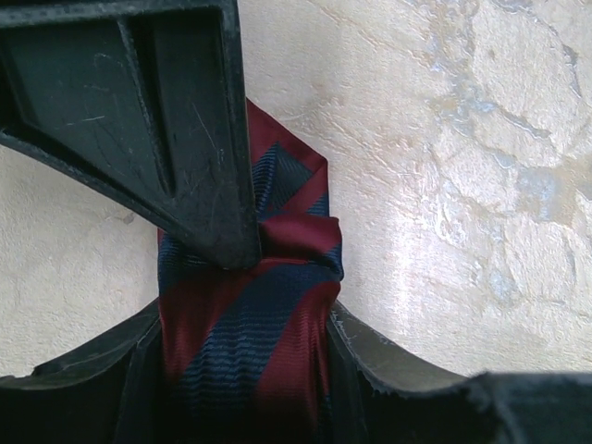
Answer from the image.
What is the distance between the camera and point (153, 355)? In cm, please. 8.9 centimetres
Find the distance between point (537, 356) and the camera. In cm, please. 16.0 centimetres
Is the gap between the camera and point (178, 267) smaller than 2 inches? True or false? false
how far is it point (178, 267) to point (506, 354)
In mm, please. 129 millimetres
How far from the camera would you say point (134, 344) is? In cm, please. 8.4 centimetres
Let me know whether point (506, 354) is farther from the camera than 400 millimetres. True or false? false
